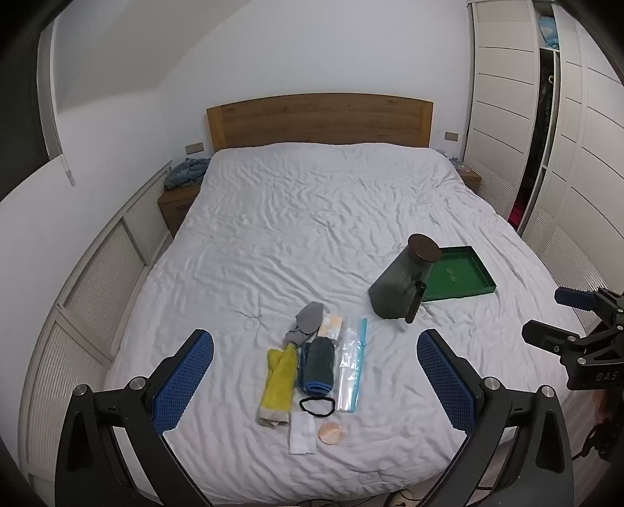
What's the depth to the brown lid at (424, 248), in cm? The estimated depth of the brown lid at (424, 248) from the camera is 48.9 centimetres.
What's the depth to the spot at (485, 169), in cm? From the lens, the spot at (485, 169) is about 154.7 centimetres away.
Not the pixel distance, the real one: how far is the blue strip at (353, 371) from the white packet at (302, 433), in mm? The distance from the blue strip at (353, 371) to the white packet at (302, 433) is 180 millimetres.
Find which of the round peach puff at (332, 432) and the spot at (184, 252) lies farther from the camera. Of the round peach puff at (332, 432) and the spot at (184, 252), the one farther from the camera is the spot at (184, 252).
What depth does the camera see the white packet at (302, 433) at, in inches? From where the picture was taken, the white packet at (302, 433) is about 15.2 inches away.
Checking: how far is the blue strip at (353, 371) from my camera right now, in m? The depth of the blue strip at (353, 371) is 0.493 metres.
